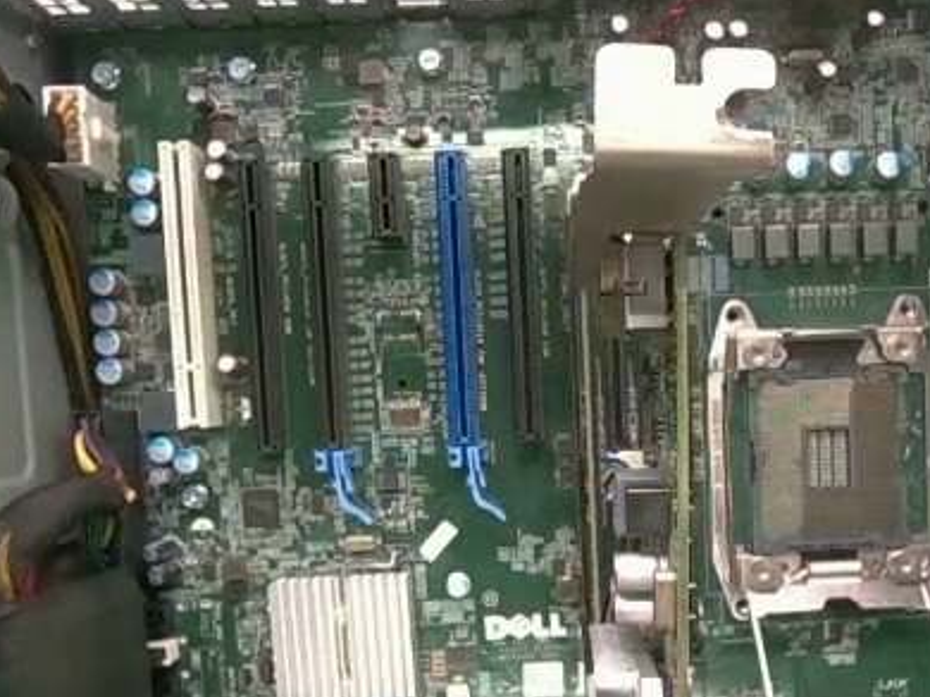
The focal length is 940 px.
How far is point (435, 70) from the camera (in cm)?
29.0
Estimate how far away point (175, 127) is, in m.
0.290
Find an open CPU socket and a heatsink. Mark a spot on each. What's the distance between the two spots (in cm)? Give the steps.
Open CPU socket: at (833, 449), depth ≈ 30.3 cm
Heatsink: at (344, 640), depth ≈ 29.7 cm
Gap in the image plane ≈ 16.8 cm
Depth gap = 30.3 - 29.7 = 0.6 cm
Distance = √(gap in the image plane² + depth gap²) = √(16.8² + 0.6²) = 16.8 cm
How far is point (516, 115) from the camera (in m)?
0.294
